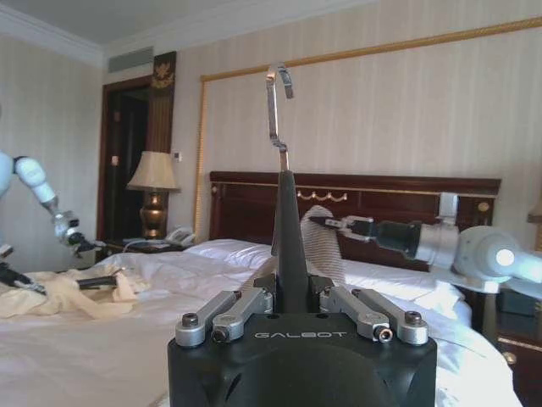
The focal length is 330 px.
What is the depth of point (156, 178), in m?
2.70
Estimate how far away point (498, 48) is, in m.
1.74
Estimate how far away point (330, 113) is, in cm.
222.9
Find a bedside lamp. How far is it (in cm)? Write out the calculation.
Position in the image: (153, 177)
Edge pixels: (143, 152), (163, 224)
Size in the image = sqrt((163 - 143)^2 + (224 - 152)^2) = 75 px
Real size: about 62.4 cm
Distance = focal length * real size / size in the image = 330 * 62.4 / 75 = 274.6 cm
